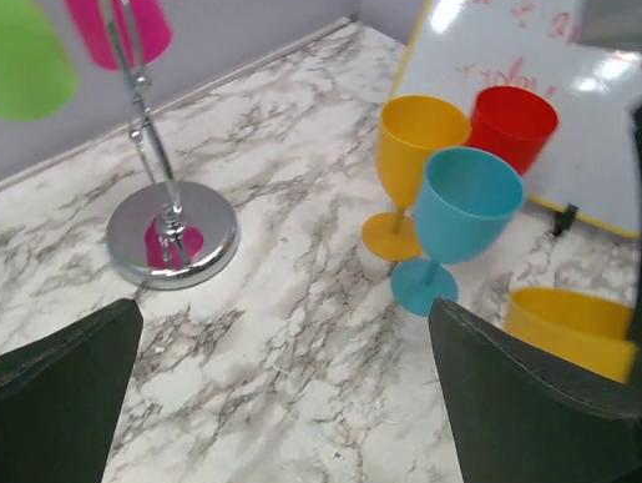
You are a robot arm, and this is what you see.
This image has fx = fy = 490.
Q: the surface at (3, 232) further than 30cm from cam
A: Yes.
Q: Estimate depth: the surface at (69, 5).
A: 44cm.
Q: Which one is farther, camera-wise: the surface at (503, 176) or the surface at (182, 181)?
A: The surface at (182, 181).
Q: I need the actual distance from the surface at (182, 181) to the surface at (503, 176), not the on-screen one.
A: 36cm.
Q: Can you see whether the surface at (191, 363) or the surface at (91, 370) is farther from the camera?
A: The surface at (191, 363).
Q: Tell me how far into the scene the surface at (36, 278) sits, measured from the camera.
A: 51cm.
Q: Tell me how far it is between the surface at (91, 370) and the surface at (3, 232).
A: 53cm.
